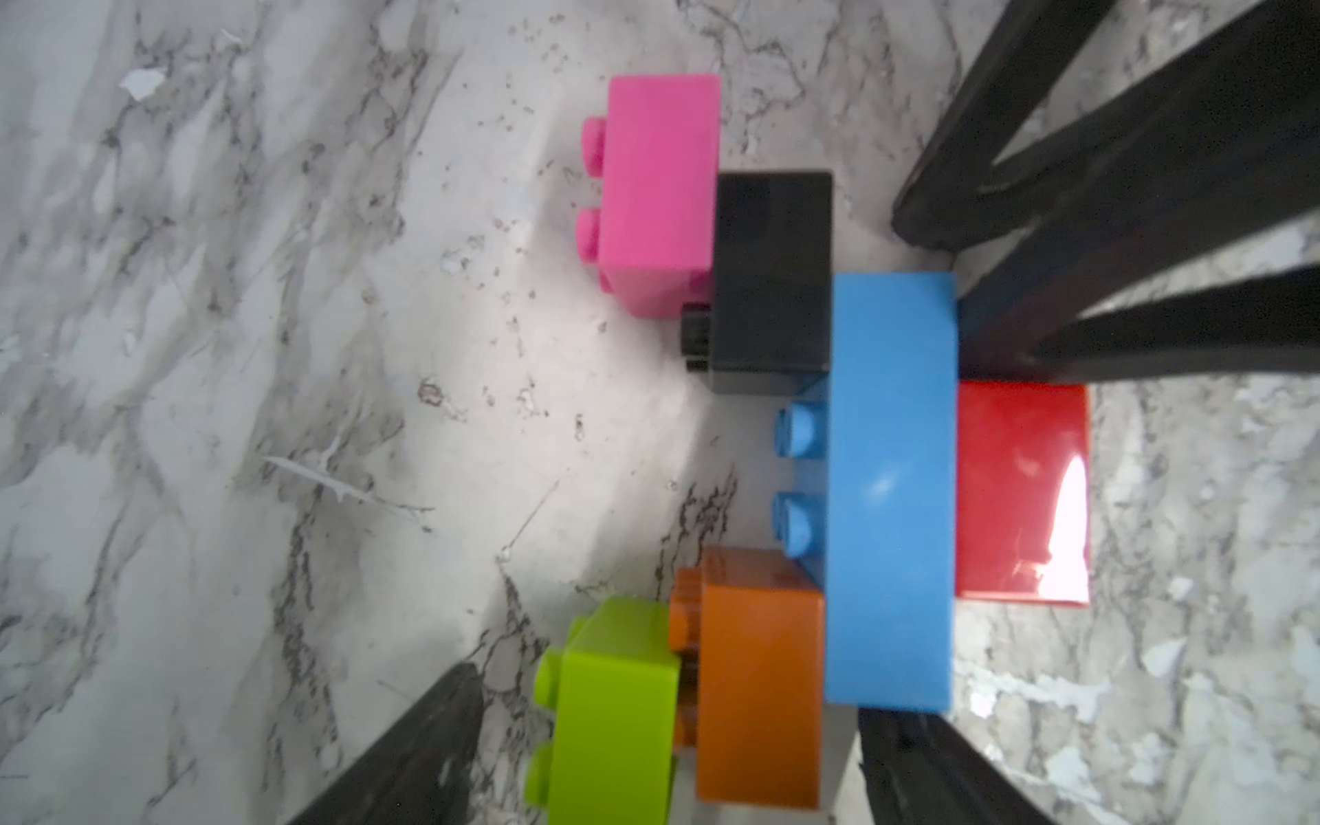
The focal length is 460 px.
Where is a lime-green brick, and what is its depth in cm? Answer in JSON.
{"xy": [612, 766], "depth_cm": 7.3}
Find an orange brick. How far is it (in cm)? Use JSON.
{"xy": [753, 620], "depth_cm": 7.1}
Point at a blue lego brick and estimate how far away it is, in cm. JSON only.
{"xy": [868, 431], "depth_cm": 7.1}
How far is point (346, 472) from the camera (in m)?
0.115
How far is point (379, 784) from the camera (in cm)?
6.4
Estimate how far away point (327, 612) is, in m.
0.114
